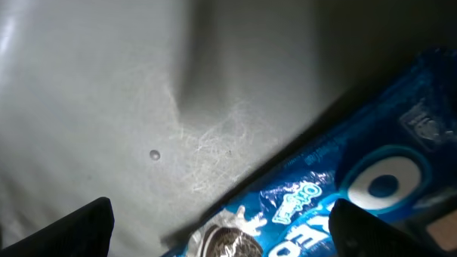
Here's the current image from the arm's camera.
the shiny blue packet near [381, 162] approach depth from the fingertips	1.2 cm.
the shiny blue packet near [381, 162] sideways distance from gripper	6.7 cm right.
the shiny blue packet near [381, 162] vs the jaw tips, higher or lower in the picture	Higher.
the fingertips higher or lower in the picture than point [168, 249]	Higher.
